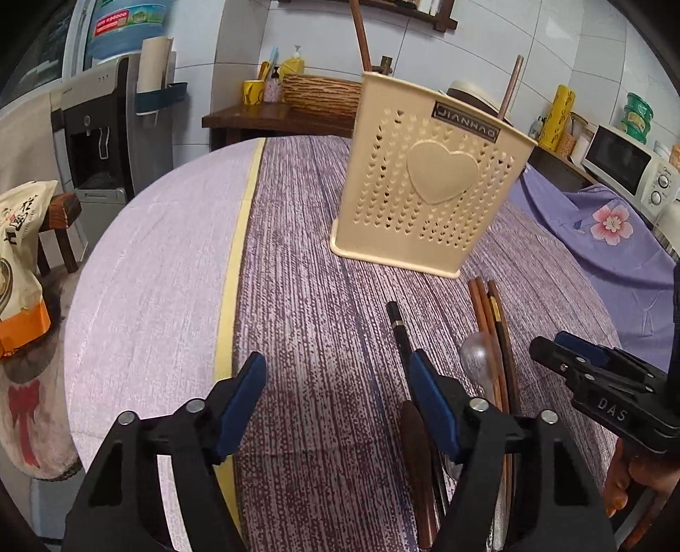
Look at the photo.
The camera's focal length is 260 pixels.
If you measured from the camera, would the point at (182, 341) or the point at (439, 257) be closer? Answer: the point at (182, 341)
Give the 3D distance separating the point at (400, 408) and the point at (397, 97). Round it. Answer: approximately 20cm
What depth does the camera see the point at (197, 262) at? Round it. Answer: approximately 19cm
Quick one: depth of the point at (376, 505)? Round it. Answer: approximately 10cm
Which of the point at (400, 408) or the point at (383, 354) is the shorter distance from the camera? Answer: the point at (400, 408)
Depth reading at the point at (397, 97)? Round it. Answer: approximately 13cm
